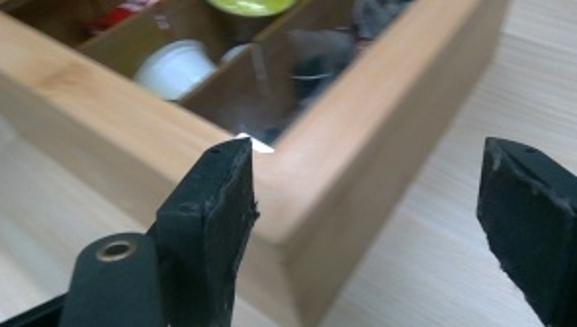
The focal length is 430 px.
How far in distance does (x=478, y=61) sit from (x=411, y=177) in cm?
8.6

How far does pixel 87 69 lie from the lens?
0.17 metres

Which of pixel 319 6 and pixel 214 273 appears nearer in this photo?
pixel 214 273

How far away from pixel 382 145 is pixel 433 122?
6.9 centimetres

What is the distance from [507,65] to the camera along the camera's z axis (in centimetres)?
27.8

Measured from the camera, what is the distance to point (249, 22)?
0.23 metres

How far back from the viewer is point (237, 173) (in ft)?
0.27

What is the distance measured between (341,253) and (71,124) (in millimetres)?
115

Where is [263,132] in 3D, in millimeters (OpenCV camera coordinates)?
(-13, -17, 226)

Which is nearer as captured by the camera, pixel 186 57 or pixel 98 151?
pixel 98 151

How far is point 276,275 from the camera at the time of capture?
0.14m

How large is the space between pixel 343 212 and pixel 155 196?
0.07 m

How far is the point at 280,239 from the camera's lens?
0.12 metres

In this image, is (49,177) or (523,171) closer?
(523,171)

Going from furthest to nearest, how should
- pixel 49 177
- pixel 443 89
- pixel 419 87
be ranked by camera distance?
pixel 49 177 → pixel 443 89 → pixel 419 87

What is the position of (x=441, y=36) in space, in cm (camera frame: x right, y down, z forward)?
(6.3, -5.2, 16.7)

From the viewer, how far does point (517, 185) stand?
0.07 metres

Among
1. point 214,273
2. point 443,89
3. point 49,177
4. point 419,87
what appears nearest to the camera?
point 214,273

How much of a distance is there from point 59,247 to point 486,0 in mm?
246

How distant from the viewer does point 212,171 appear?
3.21 inches

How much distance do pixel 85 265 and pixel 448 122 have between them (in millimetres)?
218

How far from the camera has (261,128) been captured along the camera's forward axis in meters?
0.22

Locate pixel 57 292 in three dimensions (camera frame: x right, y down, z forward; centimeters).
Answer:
(-10.7, 6.0, 21.4)
